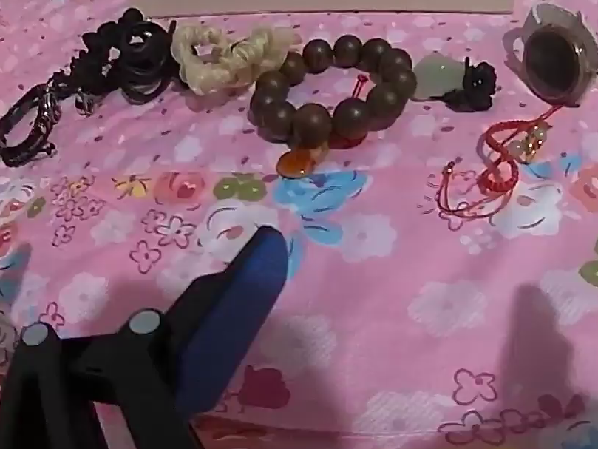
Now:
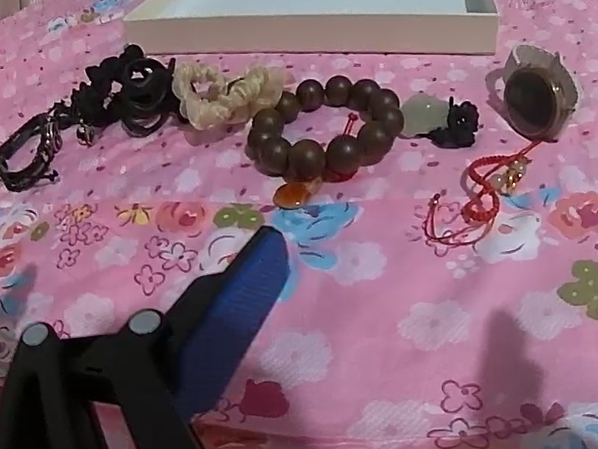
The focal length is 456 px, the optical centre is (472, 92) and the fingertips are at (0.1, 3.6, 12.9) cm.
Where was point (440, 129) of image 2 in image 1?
[455, 91]
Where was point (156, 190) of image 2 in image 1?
[154, 160]
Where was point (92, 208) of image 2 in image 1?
[89, 180]
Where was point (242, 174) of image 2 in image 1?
[245, 141]
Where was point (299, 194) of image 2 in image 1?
[304, 161]
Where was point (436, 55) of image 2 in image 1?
[451, 14]
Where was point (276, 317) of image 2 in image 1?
[278, 307]
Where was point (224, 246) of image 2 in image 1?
[223, 220]
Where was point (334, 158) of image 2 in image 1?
[341, 123]
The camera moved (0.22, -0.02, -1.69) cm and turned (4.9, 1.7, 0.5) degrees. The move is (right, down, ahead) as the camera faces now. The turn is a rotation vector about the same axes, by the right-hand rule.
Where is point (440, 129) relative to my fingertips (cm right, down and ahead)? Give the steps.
In image 1: (455, 91)
Lens distortion: small
Corrected for the turn = (455, 91) rotated by (-4.9, -1.7, -0.5) degrees = (442, 130)
Disparity in x = 442 − 440 = 2 px, too small to triangulate
Estimated depth ≈ 27.5 cm
Right of the camera = (x − centre x) × depth ÷ focal length = (440 − 472) × 27.5 ÷ 456 = -1.9 cm
Down from the camera = (y − centre y) × depth ÷ focal length = (129 − 92) × 27.5 ÷ 456 = 2.2 cm
Offset = (right, down, depth) − fingertips = (-1.9, 2.2, 27.5) − (0.1, 3.6, 12.9) = (-2.0, -1.4, 14.6) cm
Would the fingertips close on that exact spot? no
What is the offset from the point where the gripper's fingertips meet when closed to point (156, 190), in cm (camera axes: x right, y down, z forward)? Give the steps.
In image 1: (154, 160)
Lens distortion: too large to triangulate
Estimated depth ≈ 20.8 cm
Right of the camera ≈ -17.9 cm
Down from the camera ≈ 5.5 cm
Offset = (right, down, depth) − fingertips = (-17.9, 5.5, 20.8) − (0.1, 3.6, 12.9) = (-18.0, 1.9, 7.9) cm
Would the fingertips close on that exact spot? no
